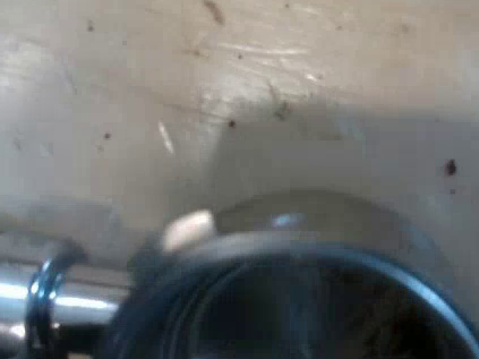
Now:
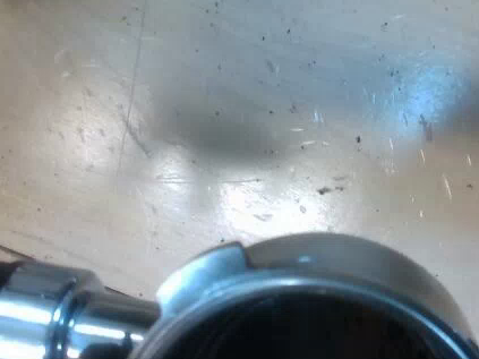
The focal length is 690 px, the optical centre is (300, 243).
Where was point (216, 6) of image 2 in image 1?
out of view
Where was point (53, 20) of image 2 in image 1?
out of view
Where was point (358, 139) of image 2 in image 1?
[452, 166]
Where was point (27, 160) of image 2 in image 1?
out of view
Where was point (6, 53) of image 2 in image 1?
out of view
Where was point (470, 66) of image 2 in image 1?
out of view
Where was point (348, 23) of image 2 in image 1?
out of view
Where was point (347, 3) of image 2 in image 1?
out of view
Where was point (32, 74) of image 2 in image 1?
out of view
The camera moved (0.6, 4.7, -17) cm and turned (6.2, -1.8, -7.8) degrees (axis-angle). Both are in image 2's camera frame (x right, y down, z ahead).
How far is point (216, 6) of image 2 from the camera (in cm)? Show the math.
Match in image 1: out of view, so can't triangulate
Estimated depth ≈ 29.2 cm
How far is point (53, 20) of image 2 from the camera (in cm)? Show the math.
Match in image 1: out of view, so can't triangulate
Estimated depth ≈ 31.5 cm
